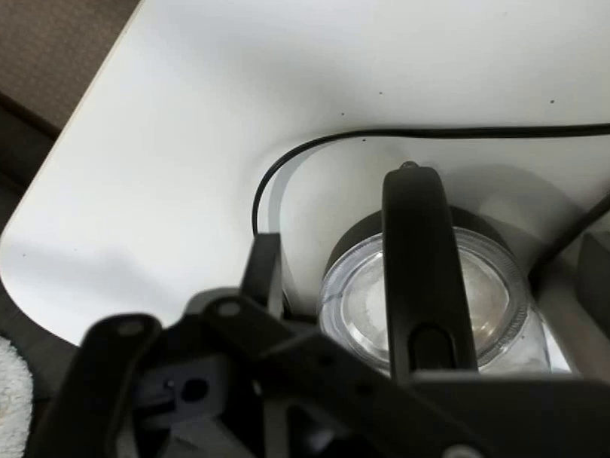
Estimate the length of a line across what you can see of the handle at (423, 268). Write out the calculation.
Actual span ≈ 3.5 cm
Edge pixels: (384, 274), (460, 264)
Apparent span = √((460 − 384)² + (274 − 264)²) = 77 px
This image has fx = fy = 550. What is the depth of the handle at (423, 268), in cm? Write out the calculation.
Distance from the camera = focal length × actual span ÷ apparent span = 550 × 3.5 ÷ 77 = 25.0 cm
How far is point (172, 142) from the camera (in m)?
0.385
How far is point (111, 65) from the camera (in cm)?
35.8
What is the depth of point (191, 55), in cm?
35.2
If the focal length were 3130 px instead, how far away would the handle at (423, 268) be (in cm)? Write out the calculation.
Distance from the camera = focal length × actual span ÷ apparent span = 3130 × 3.5 ÷ 77 = 142.3 cm
